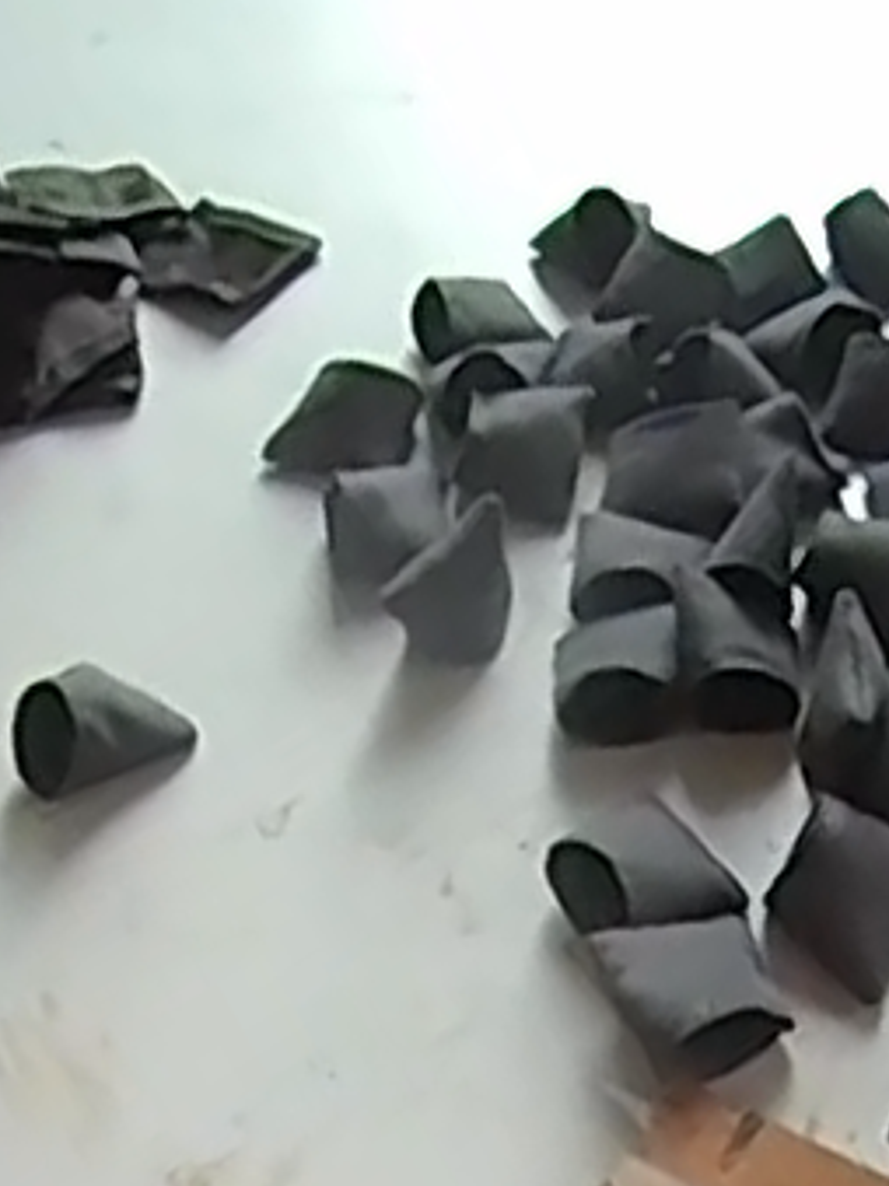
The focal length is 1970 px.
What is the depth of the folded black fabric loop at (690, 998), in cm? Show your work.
Endpoints: (654, 924), (724, 1075)
True size ≈ 3.9 cm
Size in the image = √((724 - 654)² + (1075 - 924)²) = 166 px
Distance from the camera = focal length · true size / size in the image = 1970 · 3.9 / 166 = 46.3 cm
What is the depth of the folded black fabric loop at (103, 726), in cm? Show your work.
Endpoints: (9, 735), (198, 735)
True size ≈ 5.0 cm
Size in the image = 198 - 9 = 189 px
Distance from the camera = focal length · true size / size in the image = 1970 · 5.0 / 189 = 52.1 cm
